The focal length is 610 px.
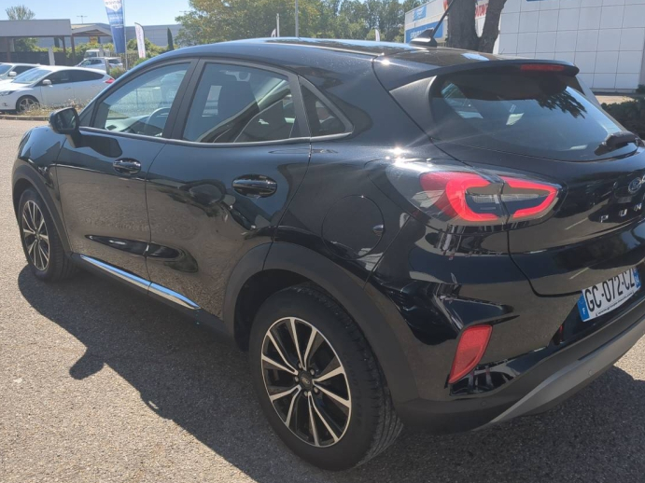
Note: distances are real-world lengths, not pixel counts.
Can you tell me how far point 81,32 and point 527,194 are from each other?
224 feet

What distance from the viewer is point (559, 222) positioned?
2.13 m

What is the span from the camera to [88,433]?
9.22 feet

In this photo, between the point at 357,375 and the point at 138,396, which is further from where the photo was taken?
the point at 138,396

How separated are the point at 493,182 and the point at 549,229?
0.27 m

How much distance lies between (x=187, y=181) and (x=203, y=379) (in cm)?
110

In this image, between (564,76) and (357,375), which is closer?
(357,375)

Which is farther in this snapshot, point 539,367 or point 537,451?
point 537,451

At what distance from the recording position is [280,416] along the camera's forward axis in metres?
2.69

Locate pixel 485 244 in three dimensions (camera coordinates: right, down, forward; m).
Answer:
(0.54, 0.01, 2.04)

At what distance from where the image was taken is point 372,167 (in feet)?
7.35

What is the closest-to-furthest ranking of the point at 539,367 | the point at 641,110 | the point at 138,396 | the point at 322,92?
the point at 539,367 < the point at 322,92 < the point at 138,396 < the point at 641,110

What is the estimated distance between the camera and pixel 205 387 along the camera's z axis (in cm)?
323

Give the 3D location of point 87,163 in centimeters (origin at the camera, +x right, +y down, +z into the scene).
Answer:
(-143, -48, 369)

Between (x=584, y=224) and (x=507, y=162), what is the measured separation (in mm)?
370

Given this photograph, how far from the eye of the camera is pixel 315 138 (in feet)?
8.29

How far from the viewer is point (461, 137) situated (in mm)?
2258

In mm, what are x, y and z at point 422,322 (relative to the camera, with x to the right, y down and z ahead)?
(336, 272, 2078)

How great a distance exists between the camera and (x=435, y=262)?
6.71 feet

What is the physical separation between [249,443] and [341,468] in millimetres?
487

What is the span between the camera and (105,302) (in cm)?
432

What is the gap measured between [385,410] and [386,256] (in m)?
0.61

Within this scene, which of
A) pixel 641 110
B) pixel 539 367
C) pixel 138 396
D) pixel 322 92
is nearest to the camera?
pixel 539 367
